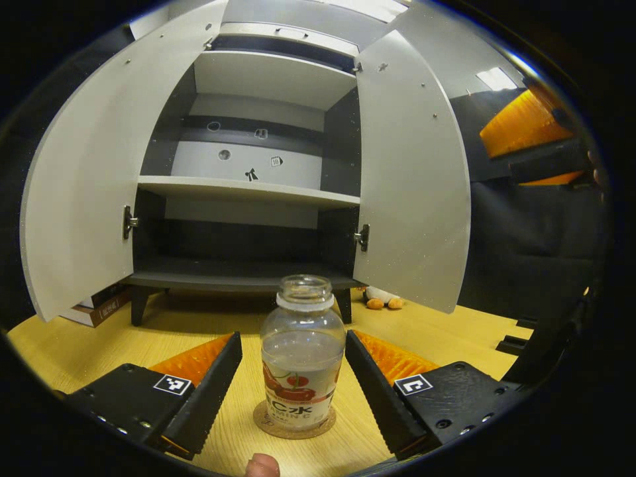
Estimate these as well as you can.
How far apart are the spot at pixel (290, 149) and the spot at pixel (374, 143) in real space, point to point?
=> 33 cm
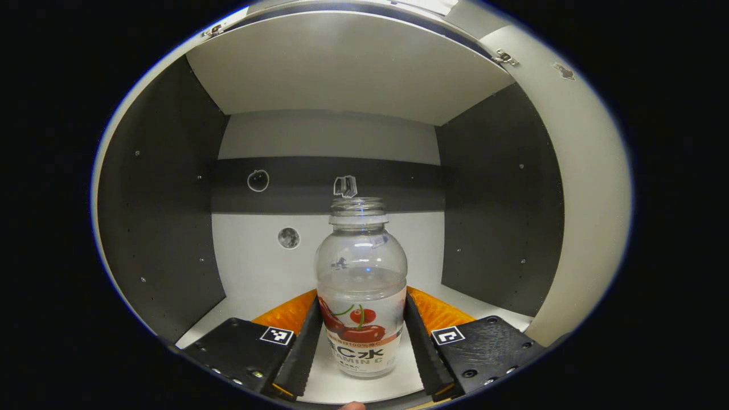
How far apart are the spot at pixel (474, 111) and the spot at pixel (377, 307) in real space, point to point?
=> 38 cm
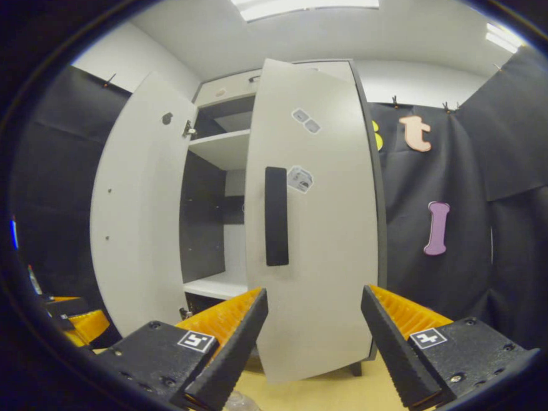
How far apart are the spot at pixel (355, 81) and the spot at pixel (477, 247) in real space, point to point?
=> 103 cm
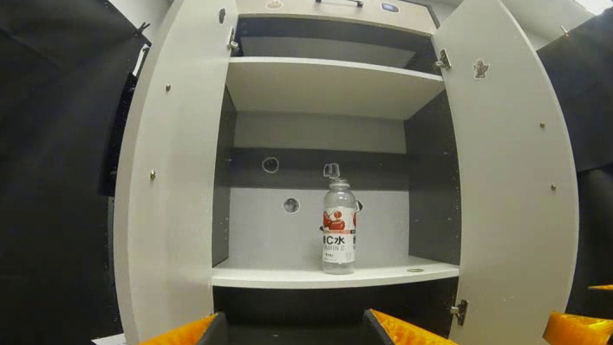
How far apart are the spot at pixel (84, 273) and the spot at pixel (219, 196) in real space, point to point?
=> 57 cm
